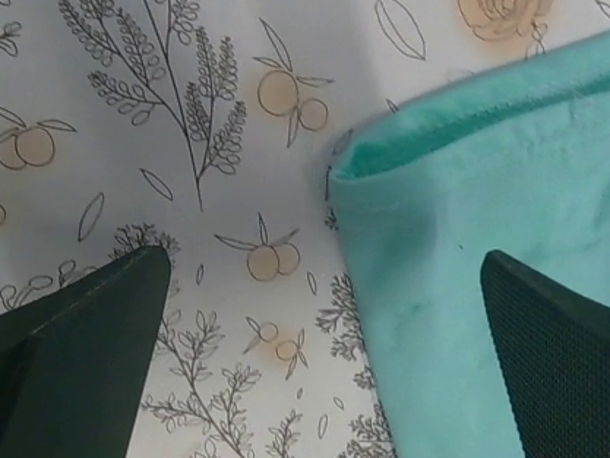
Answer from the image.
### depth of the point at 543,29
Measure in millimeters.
The point at 543,29 sits about 155 millimeters away.

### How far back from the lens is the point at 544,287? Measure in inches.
Close to 4 inches.

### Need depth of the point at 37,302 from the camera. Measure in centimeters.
Roughly 11 centimeters from the viewpoint.

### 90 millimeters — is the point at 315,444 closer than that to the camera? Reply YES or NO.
NO.

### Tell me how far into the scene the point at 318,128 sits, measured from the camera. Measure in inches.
I'd say 6 inches.

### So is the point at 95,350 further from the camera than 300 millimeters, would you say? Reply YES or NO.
NO.

